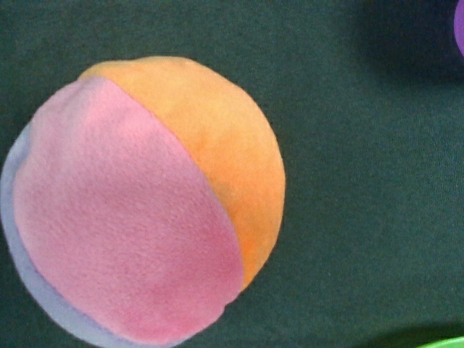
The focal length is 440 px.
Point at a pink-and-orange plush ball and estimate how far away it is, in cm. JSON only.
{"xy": [143, 177], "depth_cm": 13.0}
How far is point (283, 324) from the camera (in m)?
0.23
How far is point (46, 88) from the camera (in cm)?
23.0
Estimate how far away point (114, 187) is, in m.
0.13
